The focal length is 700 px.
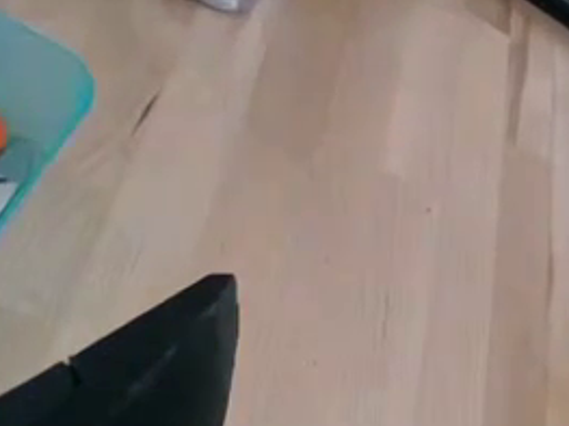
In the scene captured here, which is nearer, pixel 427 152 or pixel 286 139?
pixel 286 139

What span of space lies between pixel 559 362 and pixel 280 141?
22.9cm

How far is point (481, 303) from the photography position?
43.3 cm

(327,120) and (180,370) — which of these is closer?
(180,370)

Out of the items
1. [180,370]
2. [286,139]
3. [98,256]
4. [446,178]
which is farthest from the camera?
[446,178]

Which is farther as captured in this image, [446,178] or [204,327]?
[446,178]

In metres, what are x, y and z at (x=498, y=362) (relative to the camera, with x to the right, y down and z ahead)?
(0.131, 0.091, 0.421)

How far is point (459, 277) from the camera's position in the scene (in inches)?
17.04

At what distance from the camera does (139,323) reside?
0.09 m

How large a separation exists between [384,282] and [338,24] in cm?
18.4

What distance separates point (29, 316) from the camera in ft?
1.03

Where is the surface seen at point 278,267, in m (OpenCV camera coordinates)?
(-0.002, 0.029, 0.379)

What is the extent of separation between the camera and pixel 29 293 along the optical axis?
0.32m

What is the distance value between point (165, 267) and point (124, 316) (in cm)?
3.2

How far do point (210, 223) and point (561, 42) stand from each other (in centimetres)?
39.3

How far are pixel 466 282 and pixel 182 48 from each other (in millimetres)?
222

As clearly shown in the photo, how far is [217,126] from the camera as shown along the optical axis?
397 millimetres

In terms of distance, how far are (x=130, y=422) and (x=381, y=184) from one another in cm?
37.5

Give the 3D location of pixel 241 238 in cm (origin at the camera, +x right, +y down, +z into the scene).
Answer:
(-2.2, 1.3, 37.6)

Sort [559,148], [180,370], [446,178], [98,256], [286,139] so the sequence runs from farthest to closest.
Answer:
[559,148] → [446,178] → [286,139] → [98,256] → [180,370]

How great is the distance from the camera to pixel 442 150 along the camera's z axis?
471mm

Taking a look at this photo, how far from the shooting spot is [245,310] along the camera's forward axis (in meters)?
0.36

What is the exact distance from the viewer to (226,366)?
10.1 cm
